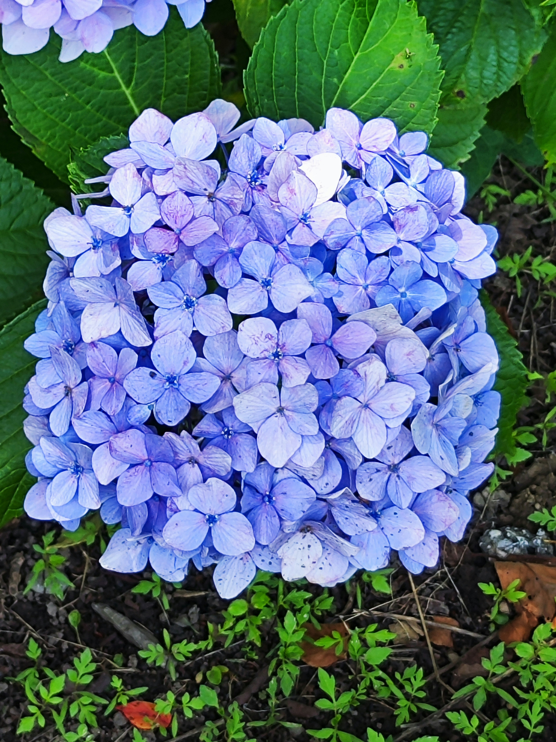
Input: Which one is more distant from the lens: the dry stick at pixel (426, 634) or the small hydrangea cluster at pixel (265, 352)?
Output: dry stick
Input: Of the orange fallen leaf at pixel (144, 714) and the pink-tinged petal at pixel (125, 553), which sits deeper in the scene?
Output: orange fallen leaf
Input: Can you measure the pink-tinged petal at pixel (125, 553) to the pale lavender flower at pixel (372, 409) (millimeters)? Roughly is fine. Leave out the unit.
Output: 112
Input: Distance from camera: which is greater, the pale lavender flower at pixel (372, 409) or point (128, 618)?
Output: point (128, 618)
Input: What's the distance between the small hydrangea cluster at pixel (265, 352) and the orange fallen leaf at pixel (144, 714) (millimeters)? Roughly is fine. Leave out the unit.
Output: 284
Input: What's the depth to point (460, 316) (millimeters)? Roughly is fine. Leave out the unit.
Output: 421
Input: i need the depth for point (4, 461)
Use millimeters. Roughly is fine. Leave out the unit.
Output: 466
